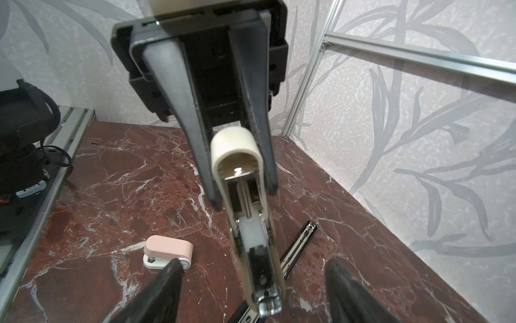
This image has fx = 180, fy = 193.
Query: Could you work out how far sideways the hand has to go to line up with the opened stapler located at (x=237, y=151) (centimetres)?
Result: left 0.4 centimetres
Query: Looking through the gripper camera, what's the vertical distance between the gripper's aim line and the opened stapler located at (x=237, y=151) (centimetres)?
Result: up 5.9 centimetres
